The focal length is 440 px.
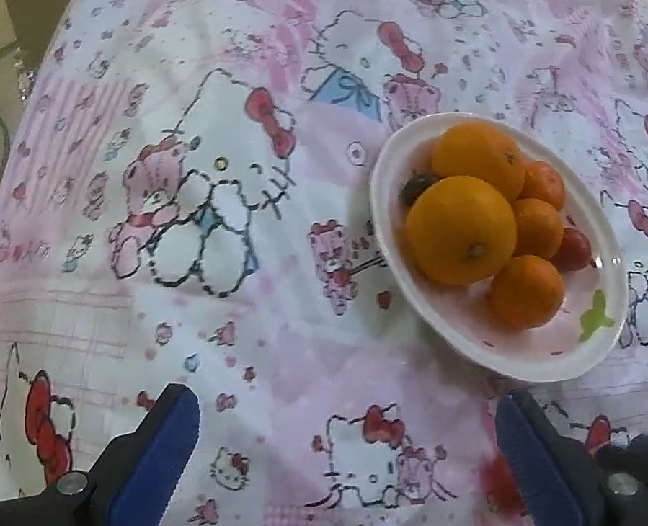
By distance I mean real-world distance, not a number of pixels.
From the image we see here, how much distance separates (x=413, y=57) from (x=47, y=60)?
0.929 ft

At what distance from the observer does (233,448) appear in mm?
179

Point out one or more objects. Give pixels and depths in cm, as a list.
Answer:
- red tomato [574, 247]: 27.0 cm
- white oval plate [596, 346]: 23.6 cm
- cloth [272, 29]: 29.1 cm

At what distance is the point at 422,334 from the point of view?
0.24 m

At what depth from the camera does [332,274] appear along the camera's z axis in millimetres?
237

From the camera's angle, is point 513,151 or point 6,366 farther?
point 513,151

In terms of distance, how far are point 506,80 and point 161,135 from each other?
0.953 ft

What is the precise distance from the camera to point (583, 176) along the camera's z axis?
1.069 ft

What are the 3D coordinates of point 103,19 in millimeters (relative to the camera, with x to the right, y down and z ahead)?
(-170, -186, 272)

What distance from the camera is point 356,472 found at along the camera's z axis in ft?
0.64

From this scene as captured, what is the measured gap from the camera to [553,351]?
0.24m

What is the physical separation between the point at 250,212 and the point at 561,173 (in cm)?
24.2

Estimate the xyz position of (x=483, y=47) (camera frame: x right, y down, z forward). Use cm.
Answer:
(14.1, -19.7, 35.0)

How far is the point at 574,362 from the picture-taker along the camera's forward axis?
0.23 metres

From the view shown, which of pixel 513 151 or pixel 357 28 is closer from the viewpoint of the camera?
pixel 513 151

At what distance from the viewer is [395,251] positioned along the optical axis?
235 mm

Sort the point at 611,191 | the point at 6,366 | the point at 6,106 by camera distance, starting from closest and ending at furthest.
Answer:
1. the point at 6,366
2. the point at 611,191
3. the point at 6,106

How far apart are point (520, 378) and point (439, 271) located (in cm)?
7.3
